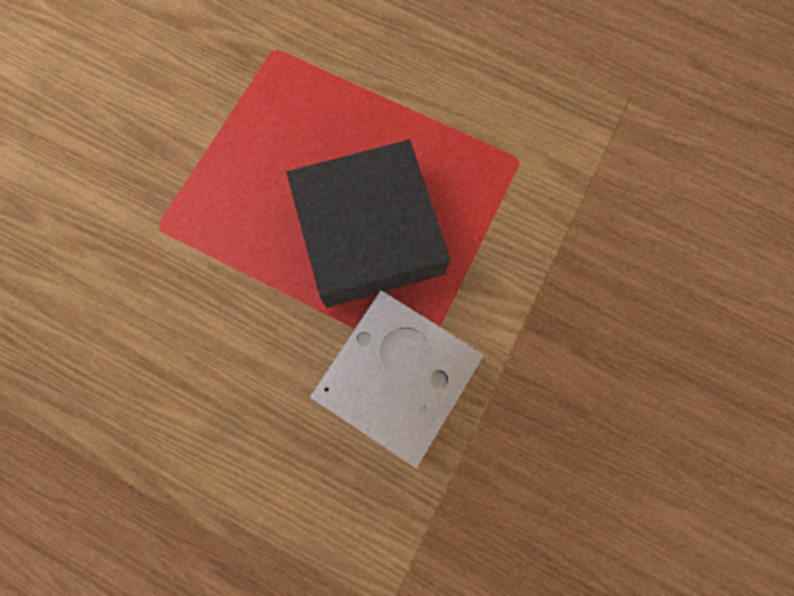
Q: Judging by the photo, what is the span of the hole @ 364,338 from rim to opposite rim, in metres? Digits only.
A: 0.015
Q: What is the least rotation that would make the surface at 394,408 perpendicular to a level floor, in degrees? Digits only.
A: 90
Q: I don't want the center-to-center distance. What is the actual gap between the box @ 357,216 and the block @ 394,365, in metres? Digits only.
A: 0.006
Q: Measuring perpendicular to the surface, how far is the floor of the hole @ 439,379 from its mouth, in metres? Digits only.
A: 0.021
